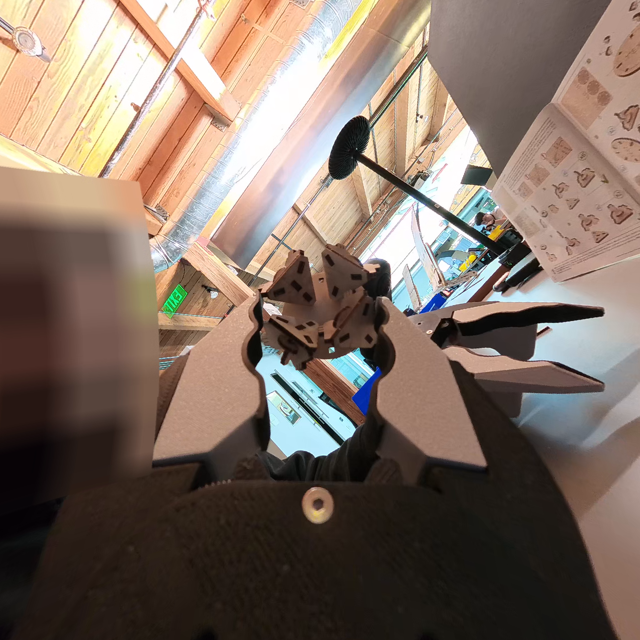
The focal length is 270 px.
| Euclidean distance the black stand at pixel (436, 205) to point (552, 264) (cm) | 152 |
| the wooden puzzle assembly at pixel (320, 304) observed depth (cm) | 14 |
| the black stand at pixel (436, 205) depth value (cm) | 171 |
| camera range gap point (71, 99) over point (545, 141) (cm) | 155 |
